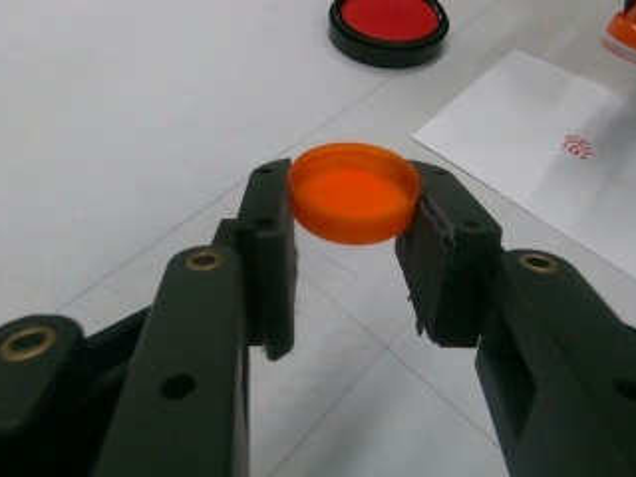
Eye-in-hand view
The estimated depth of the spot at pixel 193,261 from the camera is 7.4 cm.
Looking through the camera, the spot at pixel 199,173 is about 19.1 cm away.
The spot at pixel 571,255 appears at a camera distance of 17.6 cm.
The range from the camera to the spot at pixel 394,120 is 21.6 cm.
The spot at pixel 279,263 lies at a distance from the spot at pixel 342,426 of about 8.2 cm.
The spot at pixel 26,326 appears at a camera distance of 5.8 cm.
